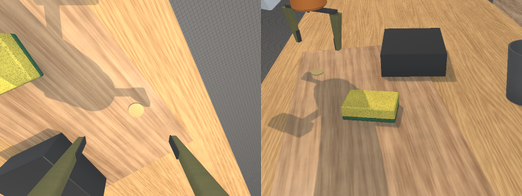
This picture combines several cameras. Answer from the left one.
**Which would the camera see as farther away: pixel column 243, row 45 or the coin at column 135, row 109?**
pixel column 243, row 45

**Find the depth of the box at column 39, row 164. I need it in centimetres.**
16.9

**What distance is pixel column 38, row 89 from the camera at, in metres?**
0.175

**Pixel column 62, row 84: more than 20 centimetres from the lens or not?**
no

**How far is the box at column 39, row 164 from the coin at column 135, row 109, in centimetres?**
15.9

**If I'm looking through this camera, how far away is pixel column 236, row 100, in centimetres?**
93.6

